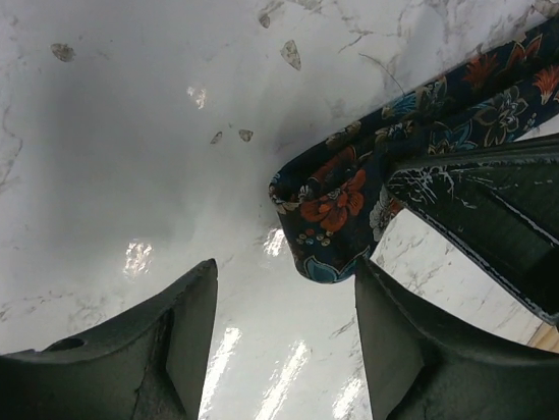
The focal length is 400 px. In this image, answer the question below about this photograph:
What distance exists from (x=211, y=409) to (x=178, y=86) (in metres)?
0.169

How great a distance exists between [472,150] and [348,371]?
169 millimetres

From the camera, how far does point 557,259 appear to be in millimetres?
138

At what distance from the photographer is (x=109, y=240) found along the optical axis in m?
0.147

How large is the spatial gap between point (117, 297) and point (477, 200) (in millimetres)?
144

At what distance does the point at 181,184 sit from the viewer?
0.150 m

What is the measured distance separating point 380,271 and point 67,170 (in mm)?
107

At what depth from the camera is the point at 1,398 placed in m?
0.043

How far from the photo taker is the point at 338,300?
22.2cm

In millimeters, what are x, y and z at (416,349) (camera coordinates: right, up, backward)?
(27, -27, -77)

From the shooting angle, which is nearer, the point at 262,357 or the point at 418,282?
the point at 262,357

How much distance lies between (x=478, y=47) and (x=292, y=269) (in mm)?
138

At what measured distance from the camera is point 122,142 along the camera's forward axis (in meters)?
0.135

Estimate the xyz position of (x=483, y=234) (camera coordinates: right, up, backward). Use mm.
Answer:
(78, -10, -150)

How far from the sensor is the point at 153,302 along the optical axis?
0.339 feet

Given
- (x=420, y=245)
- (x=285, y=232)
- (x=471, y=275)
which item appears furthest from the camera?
(x=471, y=275)

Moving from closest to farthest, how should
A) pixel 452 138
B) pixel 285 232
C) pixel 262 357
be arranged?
pixel 285 232 → pixel 452 138 → pixel 262 357

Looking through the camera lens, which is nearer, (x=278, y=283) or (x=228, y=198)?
(x=228, y=198)

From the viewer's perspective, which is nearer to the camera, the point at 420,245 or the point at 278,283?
the point at 278,283

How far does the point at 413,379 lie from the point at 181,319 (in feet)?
0.184

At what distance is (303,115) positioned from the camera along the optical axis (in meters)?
0.161

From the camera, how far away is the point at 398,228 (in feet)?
0.717

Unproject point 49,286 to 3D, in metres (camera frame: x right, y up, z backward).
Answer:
(-0.083, -0.028, -0.145)
